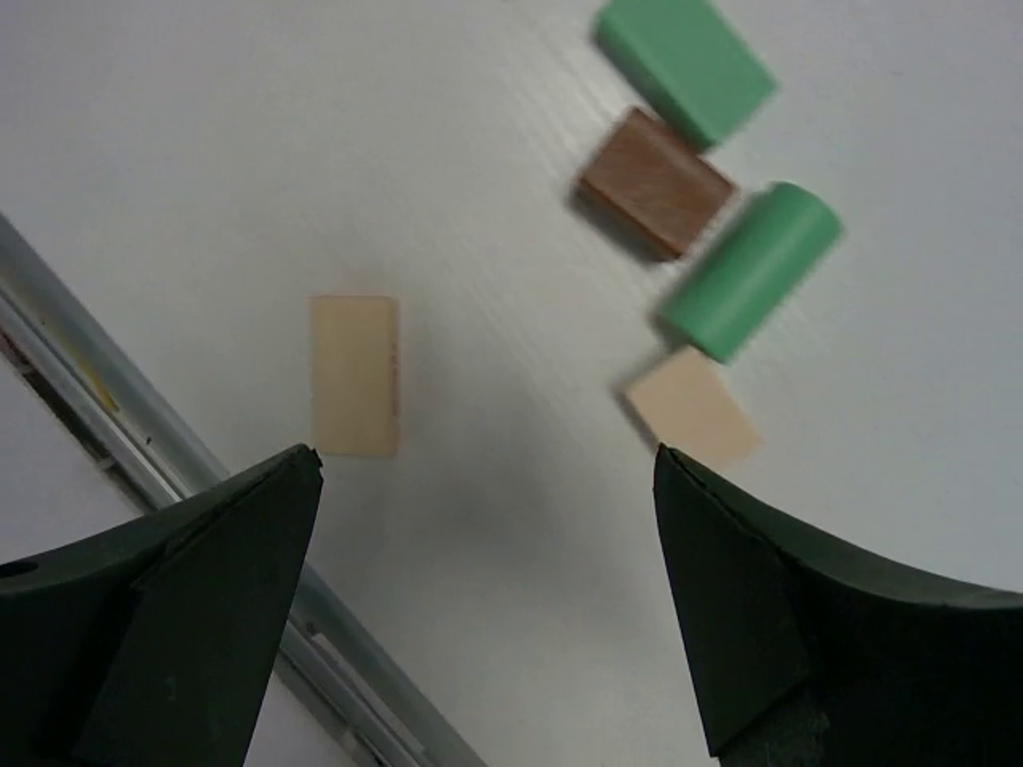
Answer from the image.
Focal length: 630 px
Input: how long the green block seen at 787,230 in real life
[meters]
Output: Somewhere around 0.061 m.
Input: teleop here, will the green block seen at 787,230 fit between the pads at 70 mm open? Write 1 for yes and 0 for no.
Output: 1
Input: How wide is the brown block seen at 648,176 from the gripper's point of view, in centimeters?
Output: Probably around 4.2 cm.
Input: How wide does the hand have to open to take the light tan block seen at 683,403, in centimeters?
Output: Approximately 2.9 cm.
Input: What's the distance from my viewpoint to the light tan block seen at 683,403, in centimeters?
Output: 22.3 cm.
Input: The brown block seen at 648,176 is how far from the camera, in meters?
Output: The depth is 0.203 m.
